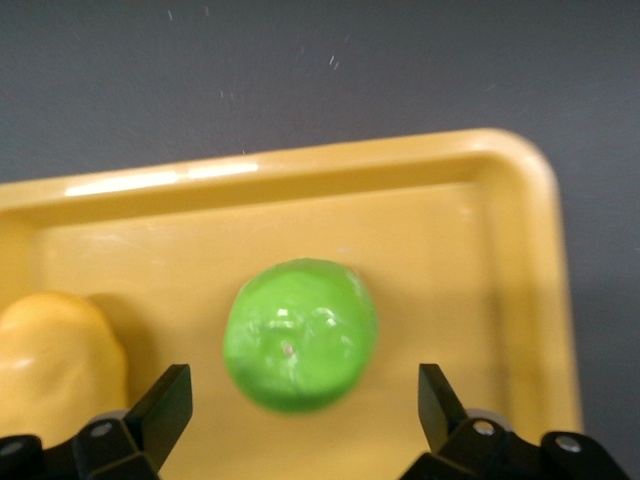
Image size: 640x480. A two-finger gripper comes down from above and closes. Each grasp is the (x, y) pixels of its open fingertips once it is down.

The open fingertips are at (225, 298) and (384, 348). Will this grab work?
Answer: Yes

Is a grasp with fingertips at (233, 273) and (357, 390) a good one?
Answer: Yes

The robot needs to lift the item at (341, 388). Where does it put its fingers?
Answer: [[219, 304], [384, 358]]

